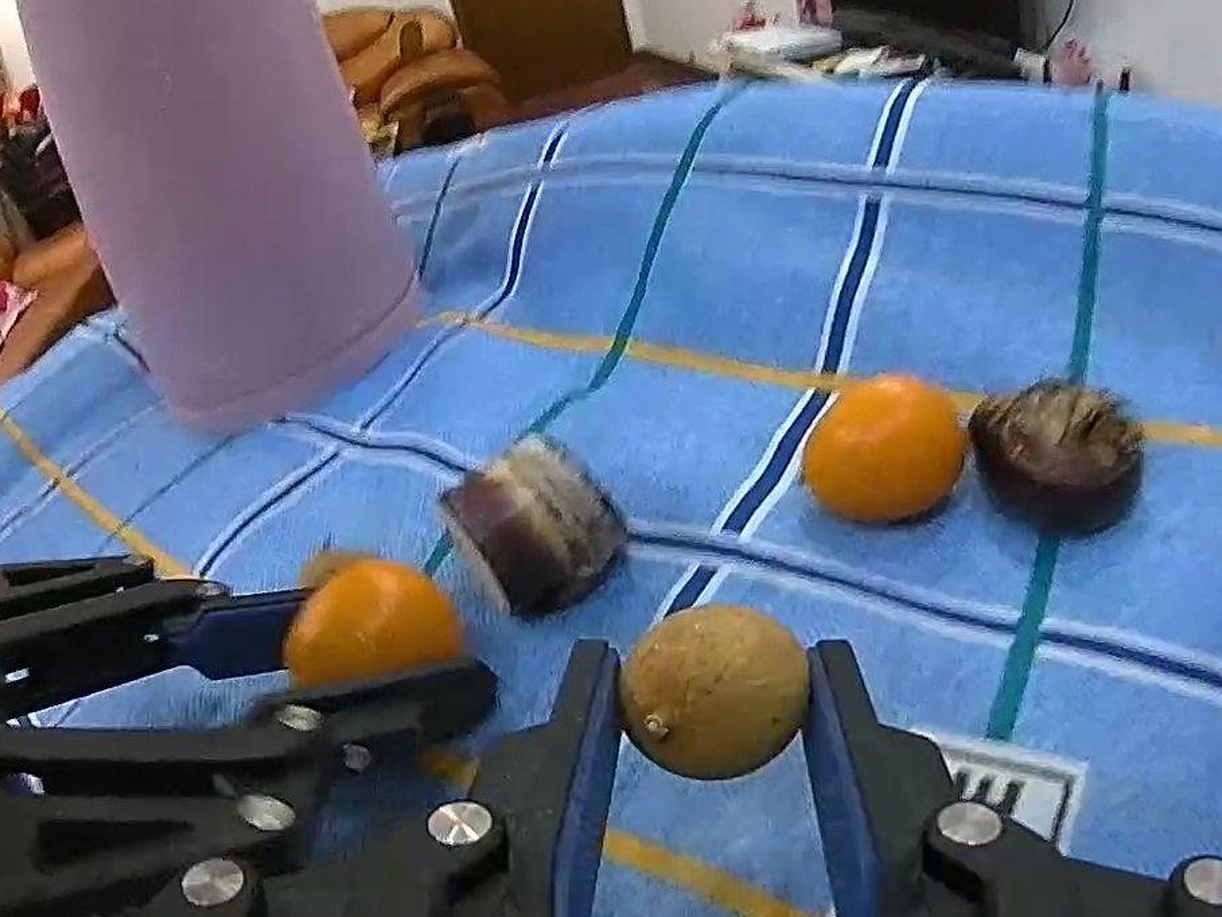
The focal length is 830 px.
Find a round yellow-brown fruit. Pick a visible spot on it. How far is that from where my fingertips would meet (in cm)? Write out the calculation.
Where the fingertips would meet: pixel (713, 683), depth ~ 12.9 cm
Round yellow-brown fruit: pixel (716, 694), depth ~ 10.6 cm
Ahead = object depth - fingertip depth = 10.6 - 12.9 = -2.3 cm
Right of the fingertips ~ 0.0 cm
Down from the fingertips ~ -0.5 cm
Distance = sqrt(ahead**2 + right**2 + down**2) = sqrt((-2.3)**2 + 0.0**2 + (-0.5)**2) = 2.4 cm
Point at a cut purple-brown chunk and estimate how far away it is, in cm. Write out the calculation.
Pixel: (534, 523)
Edges: (486, 462), (585, 595)
Size in the image = sqrt((585 - 486)**2 + (595 - 462)**2) = 166 px
True size ~ 4.1 cm
Depth = focal length * true size / size in the image = 830 * 4.1 / 166 = 20.5 cm
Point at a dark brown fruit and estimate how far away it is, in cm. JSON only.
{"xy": [1059, 455], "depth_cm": 18.6}
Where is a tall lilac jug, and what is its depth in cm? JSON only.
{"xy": [211, 132], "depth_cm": 25.3}
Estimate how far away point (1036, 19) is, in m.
1.439
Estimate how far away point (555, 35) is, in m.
3.930
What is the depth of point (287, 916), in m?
0.065
